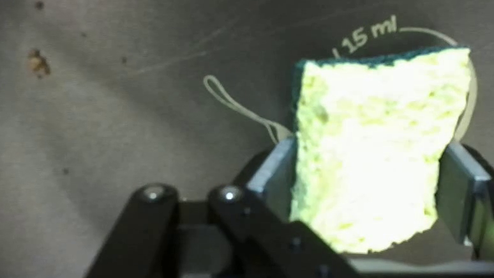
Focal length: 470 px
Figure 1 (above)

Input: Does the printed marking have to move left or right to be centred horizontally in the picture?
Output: Left
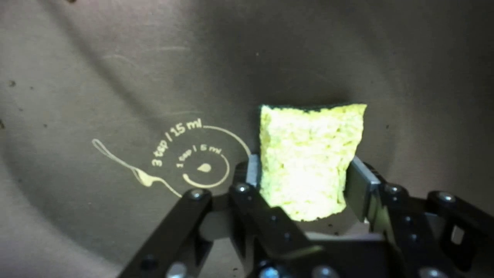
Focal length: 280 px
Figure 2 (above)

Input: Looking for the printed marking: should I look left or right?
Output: Left
